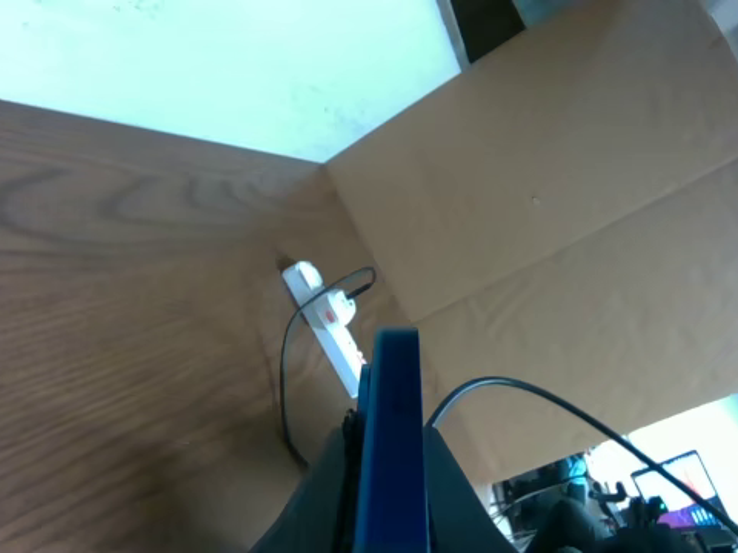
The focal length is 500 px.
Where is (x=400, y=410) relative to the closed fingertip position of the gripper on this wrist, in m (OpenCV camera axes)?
(0.002, -0.013, -0.017)

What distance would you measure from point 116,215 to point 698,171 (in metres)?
0.934

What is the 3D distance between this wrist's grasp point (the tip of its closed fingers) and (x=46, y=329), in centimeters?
35.1

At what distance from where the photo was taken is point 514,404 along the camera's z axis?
3.478 ft

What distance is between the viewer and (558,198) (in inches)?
37.99

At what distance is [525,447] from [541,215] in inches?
19.59

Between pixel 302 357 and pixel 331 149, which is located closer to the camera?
pixel 302 357

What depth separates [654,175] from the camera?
901 mm

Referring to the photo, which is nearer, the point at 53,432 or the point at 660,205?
the point at 53,432

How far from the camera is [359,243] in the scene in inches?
43.04

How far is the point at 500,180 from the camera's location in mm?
996

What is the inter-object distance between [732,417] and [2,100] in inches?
148.20

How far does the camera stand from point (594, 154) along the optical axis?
929mm

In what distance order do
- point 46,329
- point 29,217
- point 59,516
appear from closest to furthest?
point 59,516
point 46,329
point 29,217

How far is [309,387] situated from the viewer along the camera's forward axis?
0.628 metres

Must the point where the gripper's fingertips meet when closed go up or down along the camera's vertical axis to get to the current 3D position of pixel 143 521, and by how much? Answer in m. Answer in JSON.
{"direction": "down", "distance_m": 0.137}

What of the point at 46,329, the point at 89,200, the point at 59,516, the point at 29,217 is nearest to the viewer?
the point at 59,516

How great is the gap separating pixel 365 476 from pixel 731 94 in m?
1.051

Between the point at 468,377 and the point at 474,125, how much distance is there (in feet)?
1.749

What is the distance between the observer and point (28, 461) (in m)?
0.307

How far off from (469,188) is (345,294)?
44.2 centimetres

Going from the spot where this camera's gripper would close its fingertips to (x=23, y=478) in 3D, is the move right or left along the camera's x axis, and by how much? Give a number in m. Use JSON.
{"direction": "left", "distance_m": 0.207}

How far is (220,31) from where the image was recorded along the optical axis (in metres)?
0.490

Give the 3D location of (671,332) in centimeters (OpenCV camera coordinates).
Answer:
(58.2, 10.8, 93.2)

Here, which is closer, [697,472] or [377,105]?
[377,105]

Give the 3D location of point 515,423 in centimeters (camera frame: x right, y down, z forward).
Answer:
(31.7, 31.6, 106.4)

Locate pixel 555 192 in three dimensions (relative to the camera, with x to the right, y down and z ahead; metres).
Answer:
(0.367, -0.165, 0.965)
